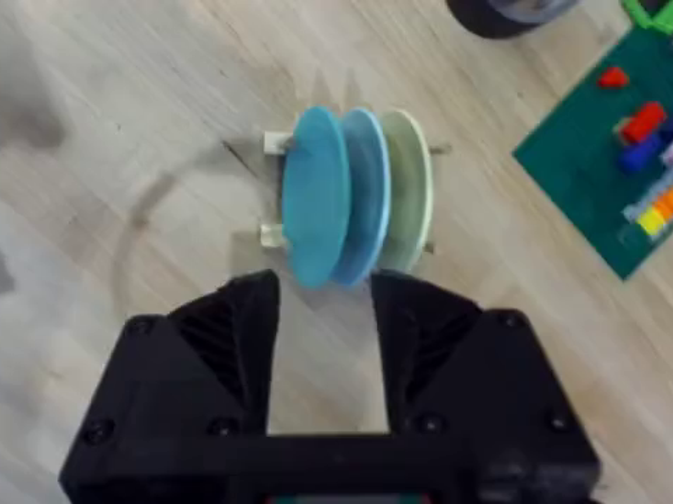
dish rack visible - yes
